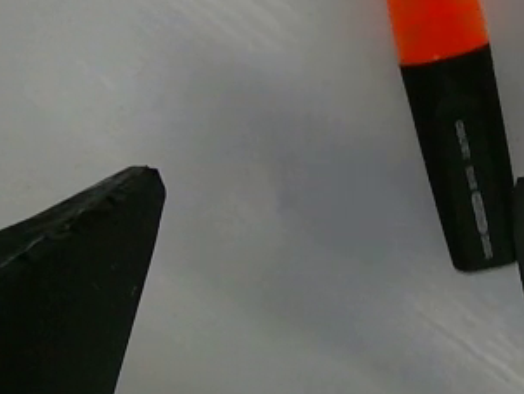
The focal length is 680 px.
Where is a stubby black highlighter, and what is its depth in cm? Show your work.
Position in the image: (438, 21)
Opposite edges: (414, 116), (499, 98)
Size in pixels = √((499 − 414)² + (116 − 98)²) = 87 px
True size ≈ 2.6 cm
Distance from the camera = focal length × true size / size in pixels = 680 × 2.6 / 87 = 20.3 cm
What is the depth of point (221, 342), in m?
0.241
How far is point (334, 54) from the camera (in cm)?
21.5
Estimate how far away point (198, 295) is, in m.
0.237
